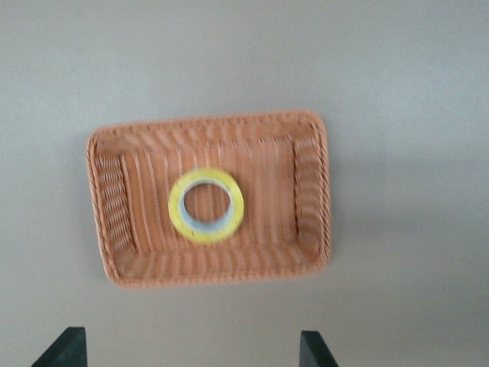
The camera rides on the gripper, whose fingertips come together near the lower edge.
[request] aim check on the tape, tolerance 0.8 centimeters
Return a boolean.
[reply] False
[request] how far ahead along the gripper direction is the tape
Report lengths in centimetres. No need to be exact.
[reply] 41
